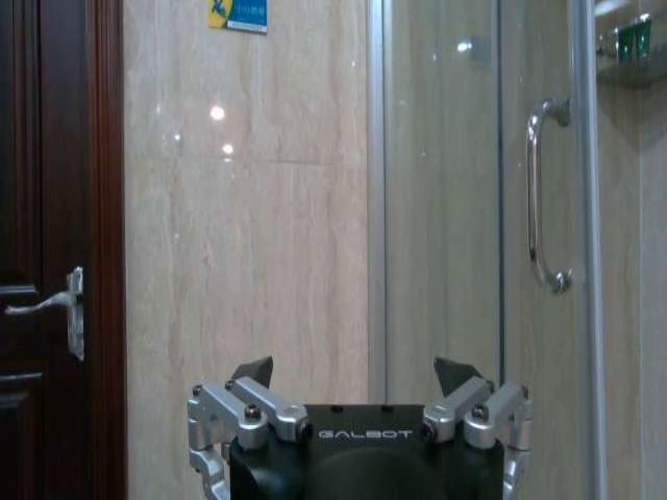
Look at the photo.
Prompt: Need to know if the spot at pixel 647,423 is further from the camera than the spot at pixel 502,273. Answer in JSON.
Response: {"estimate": true}

Prompt: Q: distance between the spot at pixel 479,285 and the spot at pixel 265,160? Measure in cm. Answer in JSON.
Response: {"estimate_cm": 48.6}

Prompt: In this picture, how far from the camera is the spot at pixel 265,160? Measure in cm. Answer in JSON.
Response: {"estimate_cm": 74.2}

Prompt: Does the spot at pixel 572,340 or the spot at pixel 479,285 sit farther from the camera? Answer in JSON.
Response: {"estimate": "spot at pixel 479,285"}

Prompt: Calculate the distance from the spot at pixel 502,273 to the spot at pixel 647,423. Measure in cm. Answer in JSON.
Response: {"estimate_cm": 102.7}

